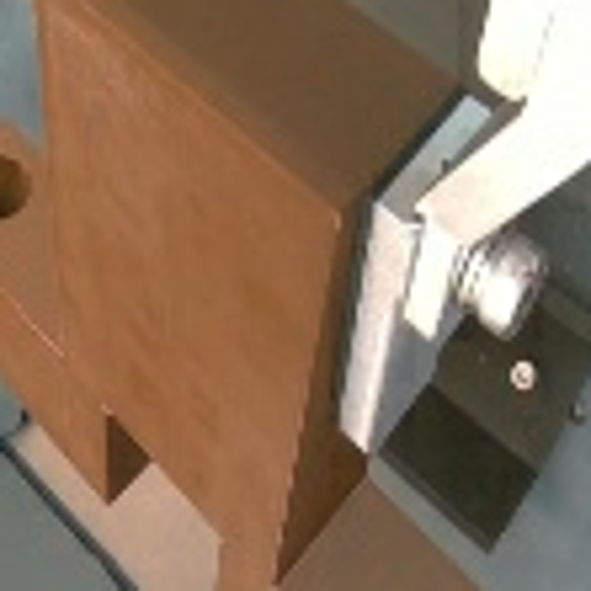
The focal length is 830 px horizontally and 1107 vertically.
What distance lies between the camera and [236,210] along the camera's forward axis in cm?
11.6

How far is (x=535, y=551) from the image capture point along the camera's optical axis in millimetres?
396

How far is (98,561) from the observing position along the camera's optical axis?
1.612 ft

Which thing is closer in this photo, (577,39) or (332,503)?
(577,39)

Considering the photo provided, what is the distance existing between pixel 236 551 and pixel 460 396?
266 mm

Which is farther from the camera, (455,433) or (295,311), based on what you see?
(455,433)

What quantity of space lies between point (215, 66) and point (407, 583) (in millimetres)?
84

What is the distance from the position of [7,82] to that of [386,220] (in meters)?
0.400

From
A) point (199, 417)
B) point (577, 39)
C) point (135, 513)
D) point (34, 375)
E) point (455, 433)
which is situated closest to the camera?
point (577, 39)

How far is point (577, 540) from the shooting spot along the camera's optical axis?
0.389 metres

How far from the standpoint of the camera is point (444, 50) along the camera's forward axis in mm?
421

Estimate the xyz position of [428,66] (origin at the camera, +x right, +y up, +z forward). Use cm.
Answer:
(1.8, 2.4, 12.4)

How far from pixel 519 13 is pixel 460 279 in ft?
0.080

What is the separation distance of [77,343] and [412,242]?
8.4cm

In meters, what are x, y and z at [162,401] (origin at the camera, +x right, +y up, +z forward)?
(-0.025, -0.015, 0.151)

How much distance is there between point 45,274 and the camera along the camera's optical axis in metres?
0.189

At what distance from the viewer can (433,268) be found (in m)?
0.107

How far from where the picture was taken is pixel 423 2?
42.5cm

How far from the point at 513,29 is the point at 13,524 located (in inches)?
17.98

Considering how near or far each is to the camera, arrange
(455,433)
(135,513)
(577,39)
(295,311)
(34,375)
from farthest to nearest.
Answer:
(135,513) > (455,433) > (34,375) > (295,311) > (577,39)

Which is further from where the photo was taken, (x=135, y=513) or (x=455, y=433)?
(x=135, y=513)

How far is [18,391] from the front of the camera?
0.196m

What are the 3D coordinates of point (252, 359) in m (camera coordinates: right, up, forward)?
(-0.007, -0.007, 0.127)
